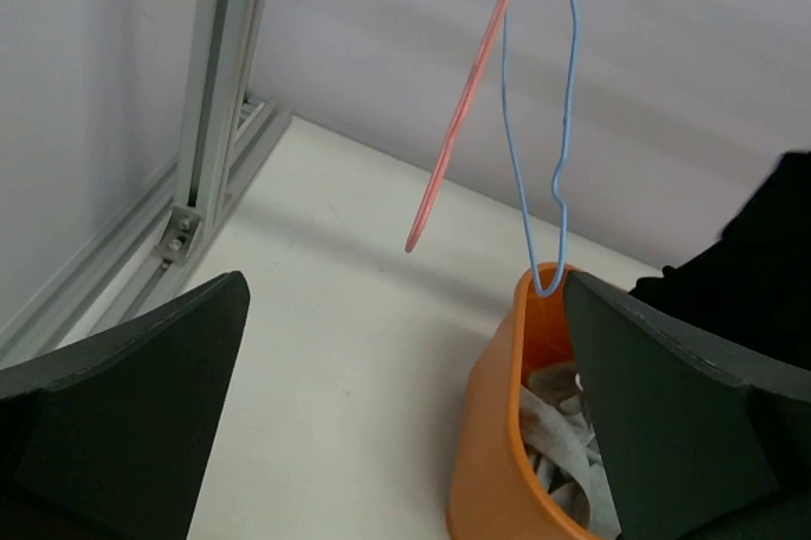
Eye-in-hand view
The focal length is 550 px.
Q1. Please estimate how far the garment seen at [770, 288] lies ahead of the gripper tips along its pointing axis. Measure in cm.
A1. 12.2

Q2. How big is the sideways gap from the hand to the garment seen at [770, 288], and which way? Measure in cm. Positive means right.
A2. 25.5

